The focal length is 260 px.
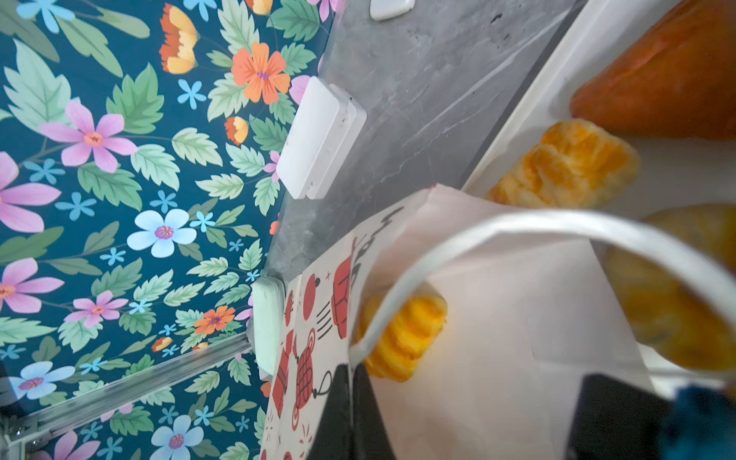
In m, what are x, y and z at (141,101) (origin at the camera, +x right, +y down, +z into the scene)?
(-0.247, -0.145, 0.301)

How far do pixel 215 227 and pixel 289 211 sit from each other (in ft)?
0.43

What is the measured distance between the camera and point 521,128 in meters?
0.22

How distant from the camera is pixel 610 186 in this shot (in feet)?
0.52

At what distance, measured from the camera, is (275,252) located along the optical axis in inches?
20.34

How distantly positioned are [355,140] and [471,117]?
15.1 cm

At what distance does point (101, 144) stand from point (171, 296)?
276mm

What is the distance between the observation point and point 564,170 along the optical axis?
0.17 metres

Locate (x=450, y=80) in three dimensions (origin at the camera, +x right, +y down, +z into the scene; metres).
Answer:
(0.098, -0.144, 0.259)

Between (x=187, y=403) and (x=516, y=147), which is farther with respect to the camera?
(x=187, y=403)

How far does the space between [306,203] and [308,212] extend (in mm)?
15

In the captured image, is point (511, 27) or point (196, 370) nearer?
point (511, 27)

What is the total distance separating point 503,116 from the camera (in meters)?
0.23

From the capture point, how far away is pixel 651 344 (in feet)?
0.50

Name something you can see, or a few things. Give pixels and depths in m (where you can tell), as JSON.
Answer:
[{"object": "fluted golden-yellow toy bun", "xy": [402, 339]}, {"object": "white cord handle", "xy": [517, 223]}, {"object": "ridged golden-orange toy pastry", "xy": [565, 167], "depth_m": 0.166}]

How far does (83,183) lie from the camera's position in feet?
1.02

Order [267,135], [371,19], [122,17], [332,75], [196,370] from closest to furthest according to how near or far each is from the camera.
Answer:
1. [122,17]
2. [371,19]
3. [332,75]
4. [267,135]
5. [196,370]

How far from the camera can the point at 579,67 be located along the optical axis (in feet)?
0.63
